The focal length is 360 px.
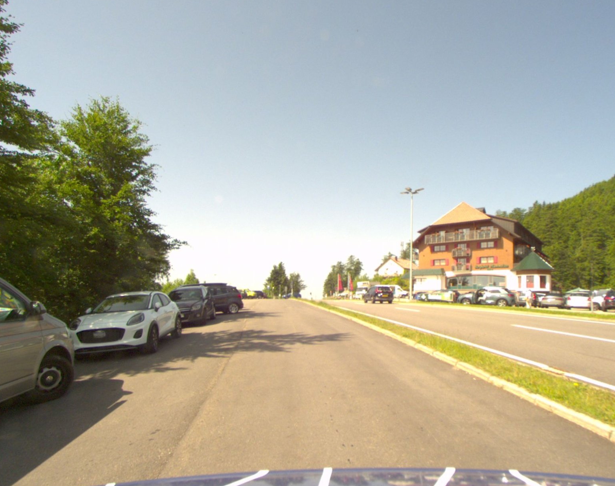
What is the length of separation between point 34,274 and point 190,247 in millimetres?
8504

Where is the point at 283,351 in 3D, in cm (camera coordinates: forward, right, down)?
(875, -56, 269)

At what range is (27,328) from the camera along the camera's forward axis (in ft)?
16.3

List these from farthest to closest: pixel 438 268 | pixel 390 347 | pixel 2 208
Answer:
1. pixel 438 268
2. pixel 2 208
3. pixel 390 347

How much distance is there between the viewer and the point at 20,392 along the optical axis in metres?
4.72

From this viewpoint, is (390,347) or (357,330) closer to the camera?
(390,347)

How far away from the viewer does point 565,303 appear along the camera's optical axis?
29168mm

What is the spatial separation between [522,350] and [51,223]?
1226 cm

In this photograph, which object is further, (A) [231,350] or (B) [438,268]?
(B) [438,268]

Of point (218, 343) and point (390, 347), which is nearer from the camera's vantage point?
point (390, 347)

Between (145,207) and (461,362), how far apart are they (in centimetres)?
1655

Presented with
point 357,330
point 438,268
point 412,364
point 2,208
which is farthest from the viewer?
point 438,268

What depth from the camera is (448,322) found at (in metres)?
14.1

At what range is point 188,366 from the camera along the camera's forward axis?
753 cm

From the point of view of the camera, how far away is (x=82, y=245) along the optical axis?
15669 mm

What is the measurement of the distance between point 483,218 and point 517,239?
24.6 feet

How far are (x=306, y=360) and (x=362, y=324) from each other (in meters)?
6.20

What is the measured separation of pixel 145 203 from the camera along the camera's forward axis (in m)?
16.9

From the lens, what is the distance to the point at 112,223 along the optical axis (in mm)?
15470

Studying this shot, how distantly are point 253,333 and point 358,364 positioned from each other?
5.67 metres

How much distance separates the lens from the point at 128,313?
922cm

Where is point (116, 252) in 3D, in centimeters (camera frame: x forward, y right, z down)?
(1686, -847, 50)

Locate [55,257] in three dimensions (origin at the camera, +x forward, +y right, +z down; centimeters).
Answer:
(1312, -863, 59)
